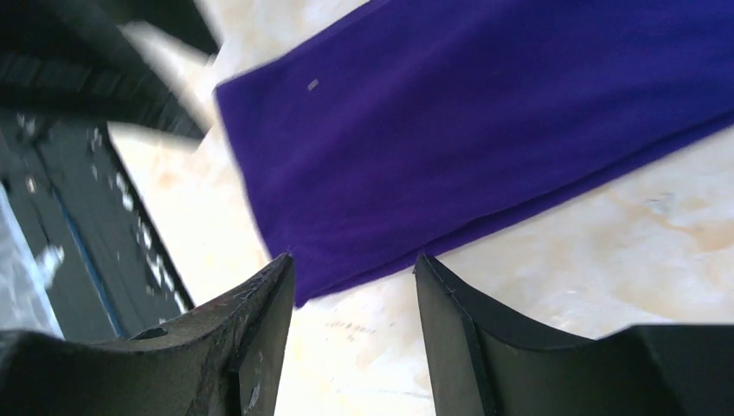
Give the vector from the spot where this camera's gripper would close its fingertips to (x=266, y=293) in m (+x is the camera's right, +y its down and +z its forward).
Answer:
(-0.024, 0.003, -0.045)

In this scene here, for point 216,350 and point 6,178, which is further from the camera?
point 6,178

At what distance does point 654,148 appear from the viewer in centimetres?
17.2

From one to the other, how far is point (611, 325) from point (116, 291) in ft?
1.09

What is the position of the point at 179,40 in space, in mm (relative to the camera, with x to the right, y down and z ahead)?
(-95, -86, 188)

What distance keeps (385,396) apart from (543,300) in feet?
0.34

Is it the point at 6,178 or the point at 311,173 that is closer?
the point at 311,173

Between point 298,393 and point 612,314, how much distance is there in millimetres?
185

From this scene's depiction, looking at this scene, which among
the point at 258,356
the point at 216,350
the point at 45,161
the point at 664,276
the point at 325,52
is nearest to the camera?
the point at 216,350

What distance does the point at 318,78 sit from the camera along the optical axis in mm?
223

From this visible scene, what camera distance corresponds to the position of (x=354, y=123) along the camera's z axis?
213 millimetres

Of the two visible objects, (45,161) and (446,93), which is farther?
(45,161)

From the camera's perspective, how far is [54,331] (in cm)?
30.2

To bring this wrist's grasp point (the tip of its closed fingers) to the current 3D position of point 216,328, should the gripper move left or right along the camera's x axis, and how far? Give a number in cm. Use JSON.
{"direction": "left", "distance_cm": 2.7}

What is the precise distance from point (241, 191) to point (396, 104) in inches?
4.68

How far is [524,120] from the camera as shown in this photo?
18.6 centimetres

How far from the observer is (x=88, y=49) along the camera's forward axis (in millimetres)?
119

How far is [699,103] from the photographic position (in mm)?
166

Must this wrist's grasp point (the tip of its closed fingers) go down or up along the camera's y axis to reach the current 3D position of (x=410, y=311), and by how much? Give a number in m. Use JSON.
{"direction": "down", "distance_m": 0.037}

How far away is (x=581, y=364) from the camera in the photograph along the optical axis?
0.146 feet

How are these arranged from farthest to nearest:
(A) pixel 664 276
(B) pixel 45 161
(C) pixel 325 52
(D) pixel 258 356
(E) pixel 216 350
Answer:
(B) pixel 45 161, (C) pixel 325 52, (A) pixel 664 276, (D) pixel 258 356, (E) pixel 216 350

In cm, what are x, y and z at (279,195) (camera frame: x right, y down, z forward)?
(-5.5, -0.9, 23.2)

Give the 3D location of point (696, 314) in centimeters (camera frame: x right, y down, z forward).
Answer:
(15.0, 4.7, 16.8)

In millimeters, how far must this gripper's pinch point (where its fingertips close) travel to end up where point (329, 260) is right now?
77

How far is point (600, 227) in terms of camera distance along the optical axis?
18.1 cm

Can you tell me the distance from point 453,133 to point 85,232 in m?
0.29
